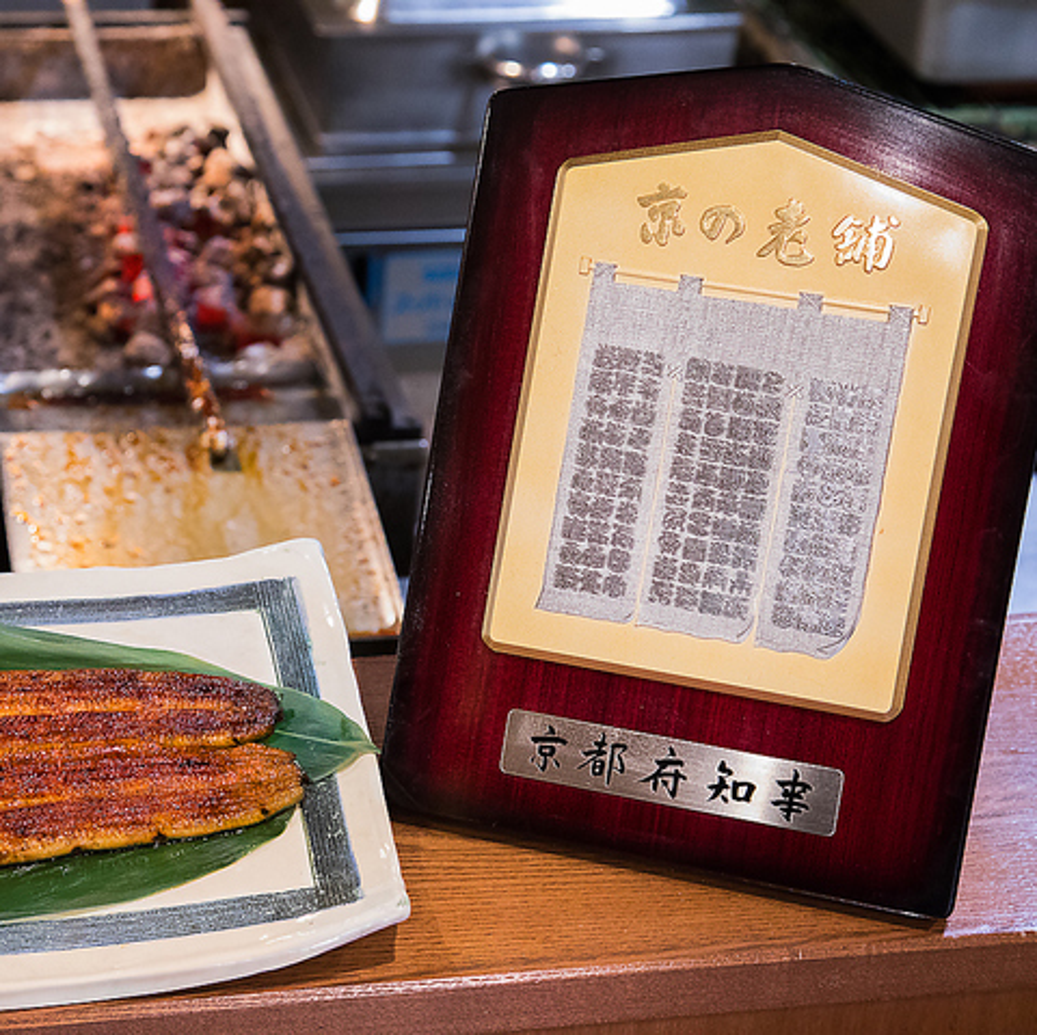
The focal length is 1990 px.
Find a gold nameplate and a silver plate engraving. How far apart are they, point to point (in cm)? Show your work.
Gold nameplate: pixel (735, 422), depth: about 81.1 cm
Silver plate engraving: pixel (670, 774), depth: about 83.5 cm
Gap in the image plane: about 14.9 cm
Depth gap = 83.5 - 81.1 = 2.4 cm
Distance = sqrt(gap in the image plane^2 + depth gap^2) = sqrt(14.9^2 + 2.4^2) = 15.1 cm
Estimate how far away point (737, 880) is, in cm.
85.1
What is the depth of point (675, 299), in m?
0.810
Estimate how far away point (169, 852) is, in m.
0.803
